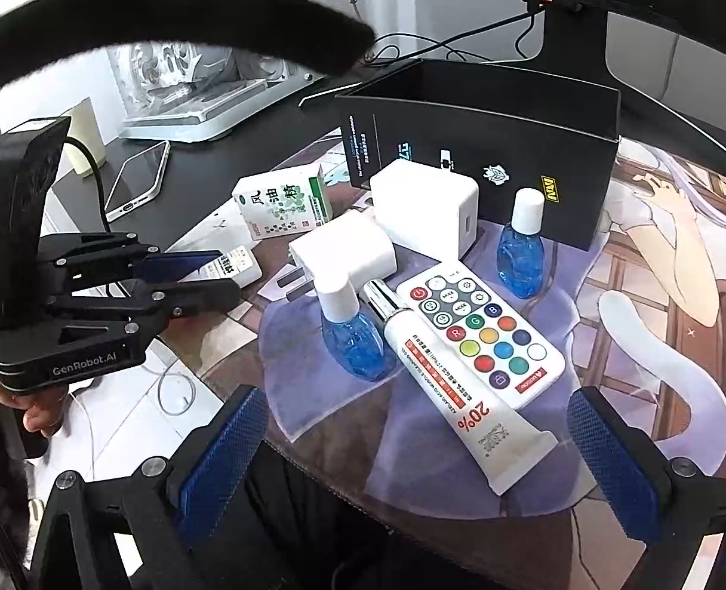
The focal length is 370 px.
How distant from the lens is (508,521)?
10.8 centimetres

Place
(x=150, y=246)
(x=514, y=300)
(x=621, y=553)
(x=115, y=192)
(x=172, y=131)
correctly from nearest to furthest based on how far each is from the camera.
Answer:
(x=621, y=553) → (x=514, y=300) → (x=150, y=246) → (x=115, y=192) → (x=172, y=131)

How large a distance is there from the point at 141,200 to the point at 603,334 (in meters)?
0.43

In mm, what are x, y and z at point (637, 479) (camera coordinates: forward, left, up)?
(56, -59, -42)

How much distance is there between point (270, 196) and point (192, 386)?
3.378ft

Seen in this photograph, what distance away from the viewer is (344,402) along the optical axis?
156 mm

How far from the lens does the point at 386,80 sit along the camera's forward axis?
0.818ft

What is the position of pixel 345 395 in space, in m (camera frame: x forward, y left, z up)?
(0.158, 0.008, -0.044)

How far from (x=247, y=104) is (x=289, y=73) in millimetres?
95

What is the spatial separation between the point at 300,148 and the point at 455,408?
0.985 feet

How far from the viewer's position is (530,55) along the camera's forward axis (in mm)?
417

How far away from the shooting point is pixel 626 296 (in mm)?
162

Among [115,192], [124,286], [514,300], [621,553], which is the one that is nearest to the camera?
[621,553]

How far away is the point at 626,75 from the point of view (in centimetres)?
36.8

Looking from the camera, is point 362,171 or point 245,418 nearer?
point 245,418

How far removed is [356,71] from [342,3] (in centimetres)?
12.8

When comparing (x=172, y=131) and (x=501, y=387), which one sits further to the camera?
(x=172, y=131)

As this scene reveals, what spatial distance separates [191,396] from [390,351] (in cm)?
107.5

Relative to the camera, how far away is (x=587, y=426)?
0.09 meters

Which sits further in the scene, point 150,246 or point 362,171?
point 362,171

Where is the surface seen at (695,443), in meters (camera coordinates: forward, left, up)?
(0.101, -0.143, -0.069)

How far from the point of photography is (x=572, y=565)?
0.09m

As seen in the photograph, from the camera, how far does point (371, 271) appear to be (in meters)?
0.19
